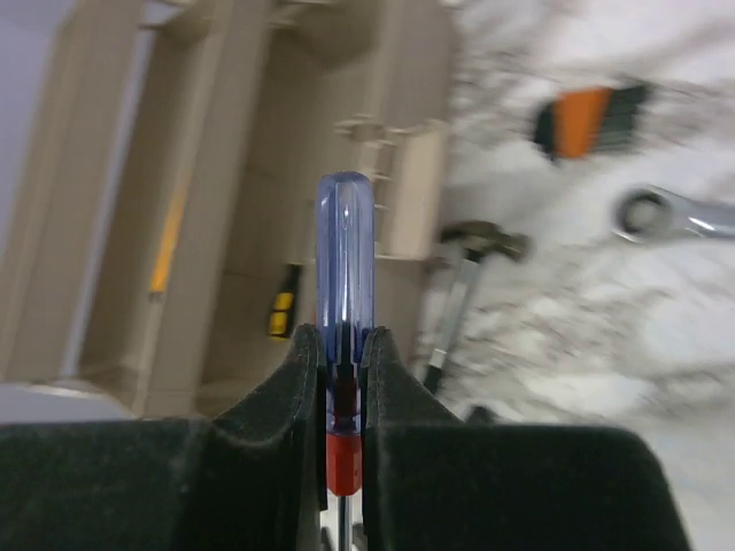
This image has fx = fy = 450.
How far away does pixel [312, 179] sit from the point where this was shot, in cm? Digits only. 50.3
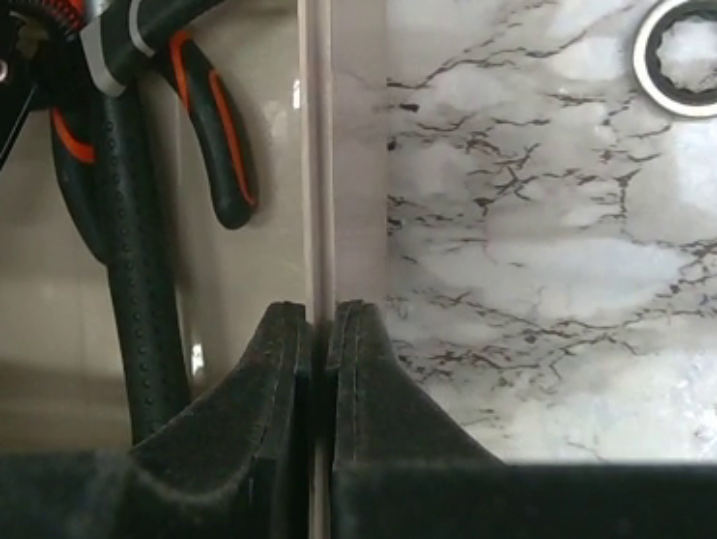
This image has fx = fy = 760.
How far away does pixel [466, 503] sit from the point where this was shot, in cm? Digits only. 3.3
